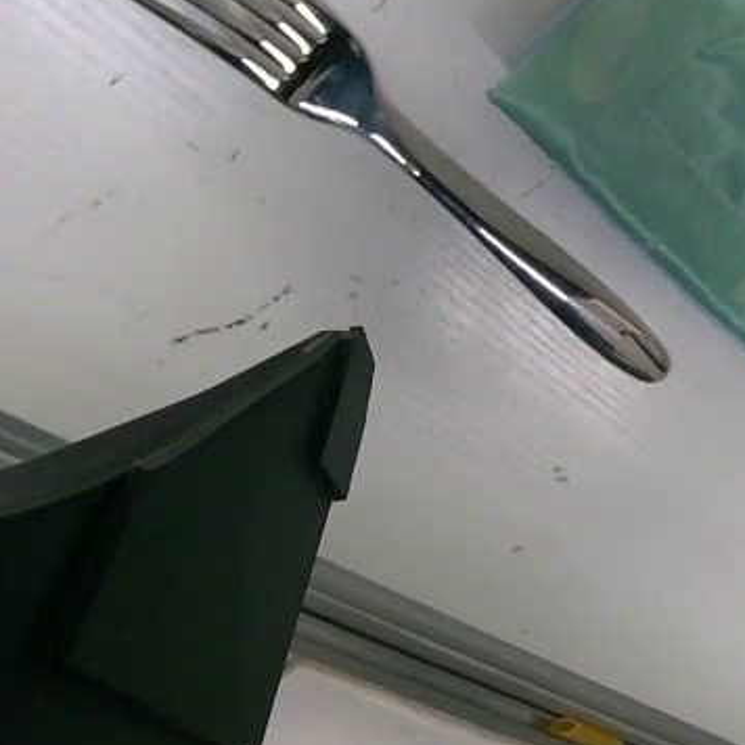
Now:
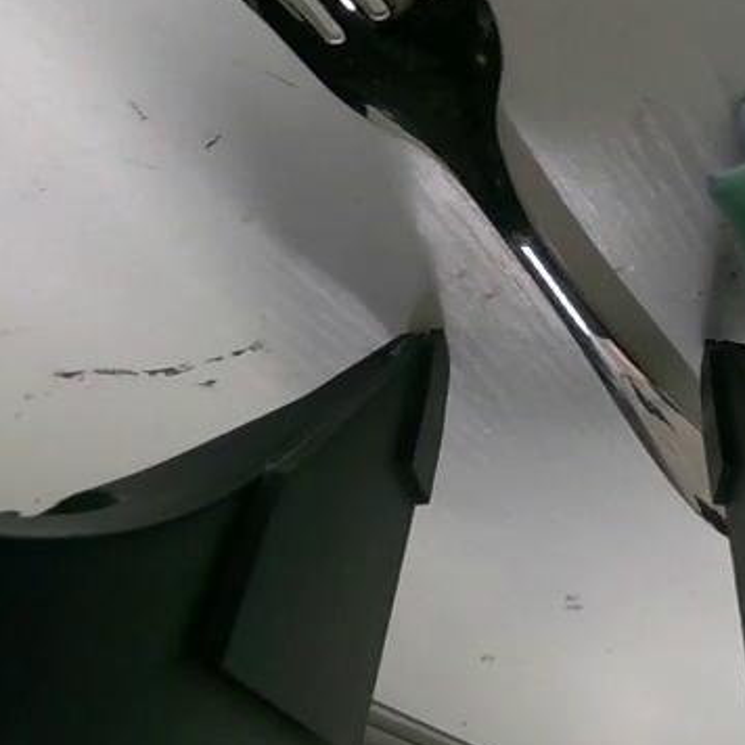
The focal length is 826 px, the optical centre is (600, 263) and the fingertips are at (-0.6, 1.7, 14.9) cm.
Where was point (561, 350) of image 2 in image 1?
[474, 249]
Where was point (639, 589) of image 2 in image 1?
[605, 450]
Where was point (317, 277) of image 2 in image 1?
[311, 231]
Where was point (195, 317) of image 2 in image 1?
[247, 277]
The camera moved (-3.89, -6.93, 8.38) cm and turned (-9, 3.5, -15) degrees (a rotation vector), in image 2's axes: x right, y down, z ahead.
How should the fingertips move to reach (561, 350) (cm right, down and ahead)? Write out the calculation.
In image 1: (474, 249)
Lens distortion: small
Without the rotation = (474, 249) rotated by (9, -3.5, 15) degrees = (445, 78)
Shift in y = 78 - 350 = -272 px
Pixels from centre = 78 - 263 = -185 px
Depth = (focal length · move down - pixels from centre · move ahead) / shift = (826 · (-6.93) - (-185) · 8.38) / (-272) = (-5724.18 - (-1550.3)) / (-272) = -4173.88 / (-272) = 15.3 cm
Right of the camera = (x - centre x) · depth / focal length = (561 - 600) · 15.3 / 826 = -0.7 cm
Down from the camera = (y - centre y) · depth / focal length = (350 - 263) · 15.3 / 826 = 1.6 cm
Offset = (right, down, depth) - fingertips = (-0.7, 1.6, 15.3) - (-0.6, 1.7, 14.9) = (-0.1, -0.1, 0.4) cm
Would closing now pinch that exact spot? yes
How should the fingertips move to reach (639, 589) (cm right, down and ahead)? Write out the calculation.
In image 1: (605, 450)
Lens distortion: small
Without the rotation = (605, 450) rotated by (9, -3.5, 15) degrees = (524, 308)
Shift in y = 308 - 589 = -281 px
Pixels from centre = 308 - 263 = 45 px
Depth = (focal length · move down - pixels from centre · move ahead) / shift = (826 · (-6.93) - 45 · 8.38) / (-281) = (-5724.18 - 377.1) / (-281) = -6101.28 / (-281) = 21.7 cm
Right of the camera = (x - centre x) · depth / focal length = (639 - 600) · 21.7 / 826 = 1.0 cm
Down from the camera = (y - centre y) · depth / focal length = (589 - 263) · 21.7 / 826 = 8.6 cm
Offset = (right, down, depth) - fingertips = (1.0, 8.6, 21.7) - (-0.6, 1.7, 14.9) = (1.6, 6.9, 6.8) cm
Would closing now pinch that exact spot? no
